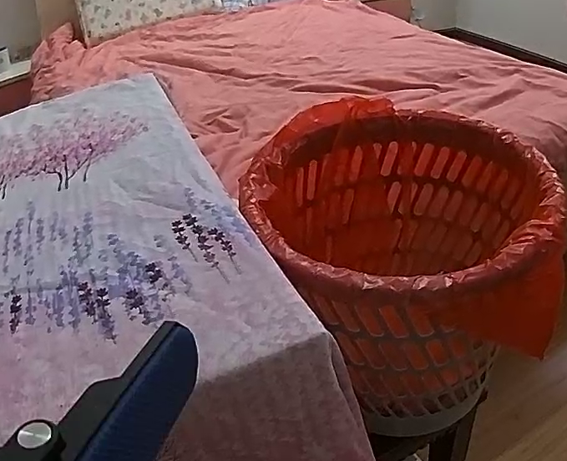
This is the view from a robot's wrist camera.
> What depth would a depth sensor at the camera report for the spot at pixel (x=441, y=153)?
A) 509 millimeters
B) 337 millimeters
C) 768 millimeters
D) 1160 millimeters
A
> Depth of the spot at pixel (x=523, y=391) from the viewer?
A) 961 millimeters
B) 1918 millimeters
A
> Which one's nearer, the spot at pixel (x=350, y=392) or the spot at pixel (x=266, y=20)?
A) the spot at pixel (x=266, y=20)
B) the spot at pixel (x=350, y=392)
B
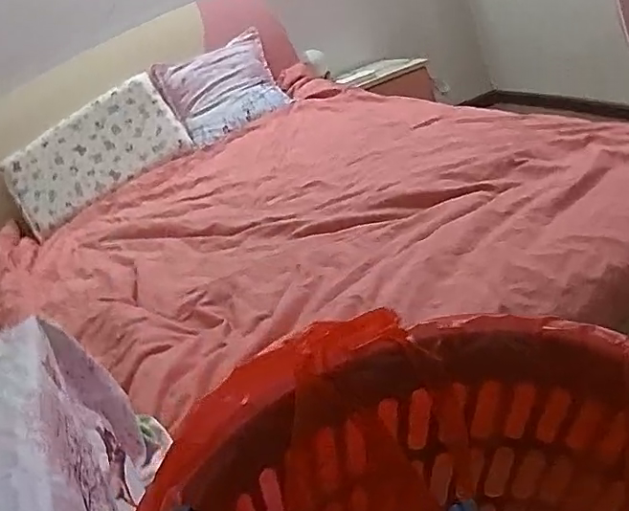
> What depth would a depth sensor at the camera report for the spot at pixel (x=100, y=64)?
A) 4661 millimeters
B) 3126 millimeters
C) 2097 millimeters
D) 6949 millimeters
C
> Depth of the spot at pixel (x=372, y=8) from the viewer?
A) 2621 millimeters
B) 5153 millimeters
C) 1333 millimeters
A
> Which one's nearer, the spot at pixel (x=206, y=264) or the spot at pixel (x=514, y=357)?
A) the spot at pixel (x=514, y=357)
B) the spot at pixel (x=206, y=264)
A
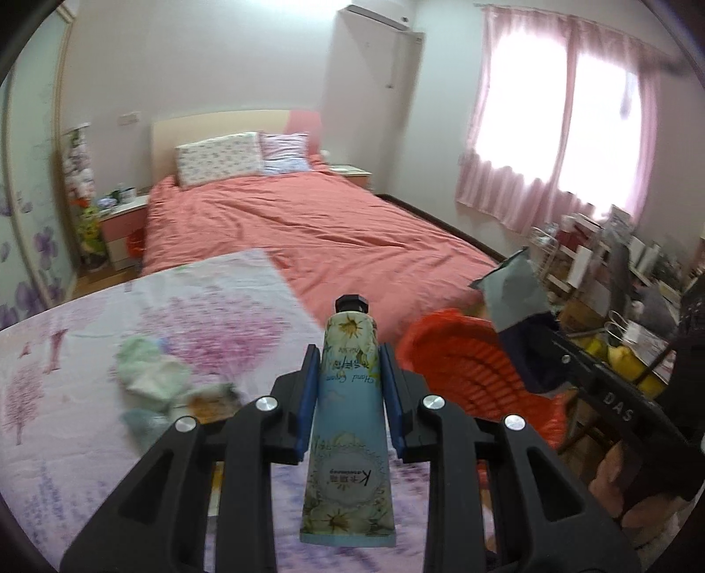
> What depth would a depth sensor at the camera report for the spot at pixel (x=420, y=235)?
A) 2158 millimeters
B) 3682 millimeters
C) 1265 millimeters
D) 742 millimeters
C
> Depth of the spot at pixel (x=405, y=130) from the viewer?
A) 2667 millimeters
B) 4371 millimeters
A
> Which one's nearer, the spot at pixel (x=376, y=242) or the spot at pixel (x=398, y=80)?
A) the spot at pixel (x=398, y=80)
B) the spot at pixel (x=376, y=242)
B
